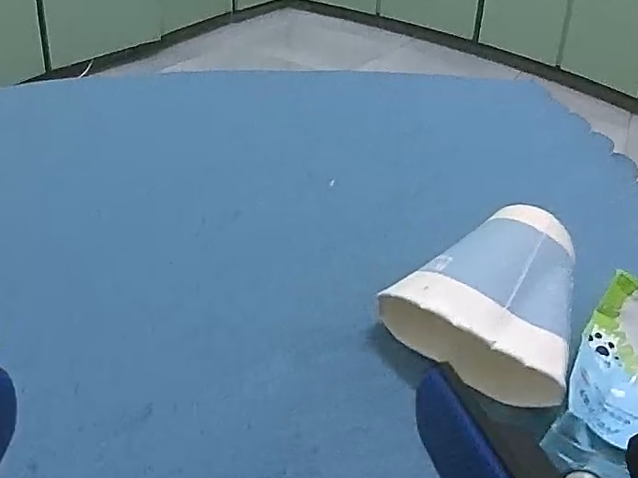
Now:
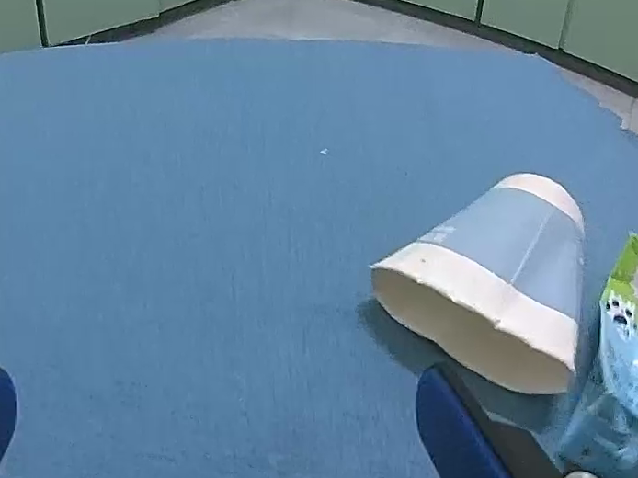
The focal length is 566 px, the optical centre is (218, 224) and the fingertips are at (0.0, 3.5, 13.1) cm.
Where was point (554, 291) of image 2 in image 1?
[545, 313]
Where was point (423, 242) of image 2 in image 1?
[425, 270]
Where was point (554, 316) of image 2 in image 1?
[546, 336]
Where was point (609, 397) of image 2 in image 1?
[576, 420]
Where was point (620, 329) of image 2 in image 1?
[601, 360]
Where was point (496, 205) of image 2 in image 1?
[492, 235]
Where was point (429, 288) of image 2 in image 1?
[432, 313]
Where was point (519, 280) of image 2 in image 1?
[514, 304]
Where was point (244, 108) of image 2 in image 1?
[252, 139]
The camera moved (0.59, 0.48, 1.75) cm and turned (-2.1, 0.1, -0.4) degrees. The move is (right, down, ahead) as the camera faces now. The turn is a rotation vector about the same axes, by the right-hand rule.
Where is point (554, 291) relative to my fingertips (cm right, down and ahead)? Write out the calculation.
In image 1: (545, 313)
Lens distortion: too large to triangulate
Depth by eye: about 17.6 cm
Right of the camera: about 12.0 cm
Down from the camera: about 2.4 cm
Offset = (right, down, depth) - fingertips = (12.0, 2.4, 17.6) - (0.0, 3.5, 13.1) = (12.0, -1.1, 4.5) cm
Between the fingers? no
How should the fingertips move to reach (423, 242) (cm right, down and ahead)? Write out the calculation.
In image 1: (425, 270)
Lens distortion: small
Without the rotation = (425, 270) rotated by (2.1, -0.1, 0.4) degrees = (423, 251)
Parallax in y = 251 - 242 = 9 px, too small to triangulate
Depth by eye: about 20.5 cm
Right of the camera: about 7.8 cm
Down from the camera: about 0.7 cm
Offset = (right, down, depth) - fingertips = (7.8, 0.7, 20.5) - (0.0, 3.5, 13.1) = (7.8, -2.8, 7.4) cm
Between the fingers? no
